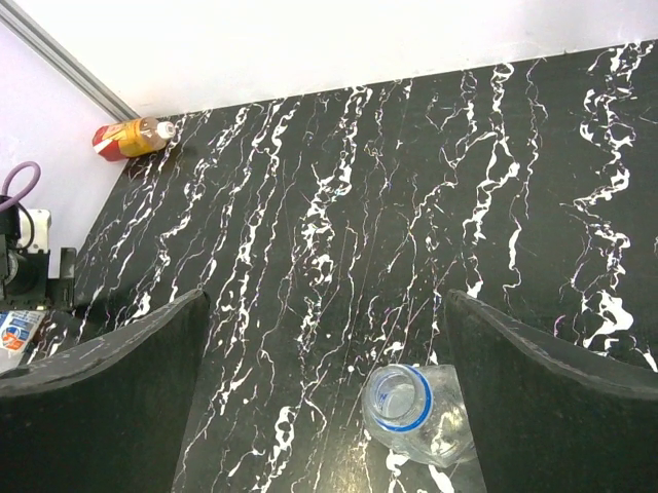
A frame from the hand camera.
Is point <104, 395> more in the foreground than point <468, 280>?
=> yes
how far is it point <550, 107> to point <151, 51>
[millimetres] Leave out the unit.
=> 646
What is the distance between point <522, 79> and point <88, 297>, measured point to point? [millimetres] Leave out the unit.
=> 754
What's the range from the camera to point <550, 107>? [millimetres] Leave out the unit.
=> 495
Please report the distance between the lens and point <151, 51>. [millimetres] Leave out the unit.
=> 700
What is the depth value of point <88, 297>? [millimetres] Leave out the unit.
=> 684
Depth order question: does point <522, 79> come after point <564, 292> going away from the camera?
=> yes
What is the distance between point <104, 395> and point <468, 280>, measured point to point? [millimetres] Leave out the unit.
=> 405
